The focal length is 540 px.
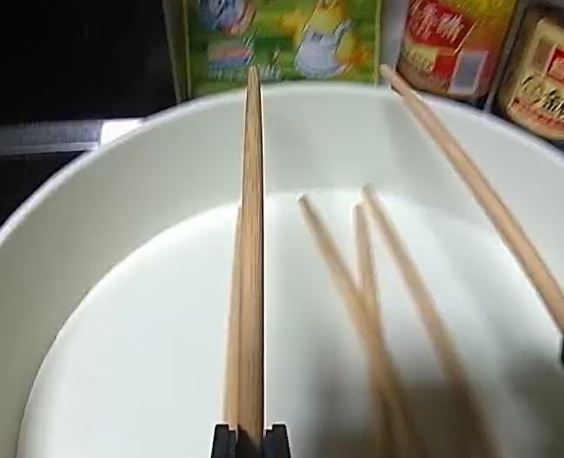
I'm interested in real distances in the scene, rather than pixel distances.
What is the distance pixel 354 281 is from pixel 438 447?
3.19 inches

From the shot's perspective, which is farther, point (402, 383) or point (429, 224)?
point (429, 224)

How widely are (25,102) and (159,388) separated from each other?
22.0cm

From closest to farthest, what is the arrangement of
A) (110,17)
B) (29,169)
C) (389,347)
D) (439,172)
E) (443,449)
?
(443,449) < (389,347) < (439,172) < (110,17) < (29,169)

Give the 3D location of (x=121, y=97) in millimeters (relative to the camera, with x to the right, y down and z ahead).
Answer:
(-97, -83, 311)

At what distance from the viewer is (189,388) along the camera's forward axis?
0.655ft

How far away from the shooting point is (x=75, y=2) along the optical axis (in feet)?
0.858

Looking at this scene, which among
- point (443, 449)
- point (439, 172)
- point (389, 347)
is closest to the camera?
point (443, 449)

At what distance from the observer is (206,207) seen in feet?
0.826

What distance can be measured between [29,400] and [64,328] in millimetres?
35

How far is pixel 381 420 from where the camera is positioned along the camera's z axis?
193 millimetres

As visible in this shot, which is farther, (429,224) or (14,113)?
(14,113)

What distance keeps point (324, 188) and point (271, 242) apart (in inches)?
1.62

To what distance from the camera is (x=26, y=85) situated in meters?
0.302

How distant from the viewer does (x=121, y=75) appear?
299 mm

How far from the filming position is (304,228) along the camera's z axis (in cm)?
25.1

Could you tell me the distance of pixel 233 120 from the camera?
0.230 m

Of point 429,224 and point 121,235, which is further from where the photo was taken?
point 429,224

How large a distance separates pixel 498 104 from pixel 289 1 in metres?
0.152

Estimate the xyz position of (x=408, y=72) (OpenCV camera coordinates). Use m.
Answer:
(0.078, -0.099, 0.317)

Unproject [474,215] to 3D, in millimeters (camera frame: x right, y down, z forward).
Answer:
(95, -8, 252)

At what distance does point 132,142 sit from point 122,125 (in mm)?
122

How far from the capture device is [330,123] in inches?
9.49
